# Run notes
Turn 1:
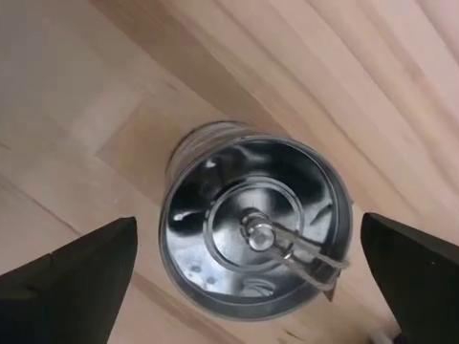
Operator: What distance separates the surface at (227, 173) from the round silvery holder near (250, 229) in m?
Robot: My estimate is 0.023 m.
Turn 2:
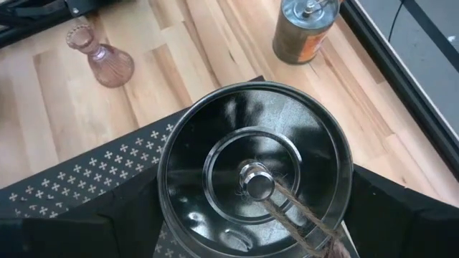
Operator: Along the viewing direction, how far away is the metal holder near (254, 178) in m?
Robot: About 0.086 m.
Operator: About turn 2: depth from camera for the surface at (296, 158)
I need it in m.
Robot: It's 0.098 m away.
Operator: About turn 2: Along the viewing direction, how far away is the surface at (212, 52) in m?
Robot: The surface at (212, 52) sits about 0.395 m away.
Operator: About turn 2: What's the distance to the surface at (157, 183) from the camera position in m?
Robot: Estimated at 0.087 m.
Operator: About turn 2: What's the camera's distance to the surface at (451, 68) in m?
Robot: Around 1.272 m.
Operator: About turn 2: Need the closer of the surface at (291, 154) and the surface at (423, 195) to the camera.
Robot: Going with the surface at (423, 195).
